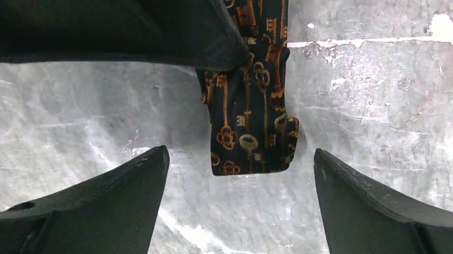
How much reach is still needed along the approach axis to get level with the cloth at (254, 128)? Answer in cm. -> 0.6
